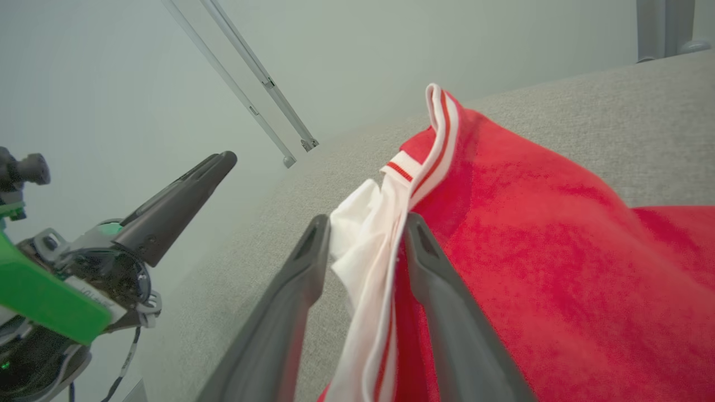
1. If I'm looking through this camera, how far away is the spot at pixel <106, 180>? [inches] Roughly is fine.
27 in
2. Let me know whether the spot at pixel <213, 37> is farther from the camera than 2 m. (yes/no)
no
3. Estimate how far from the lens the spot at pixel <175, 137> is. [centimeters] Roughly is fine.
81 cm
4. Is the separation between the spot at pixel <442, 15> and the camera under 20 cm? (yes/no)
no
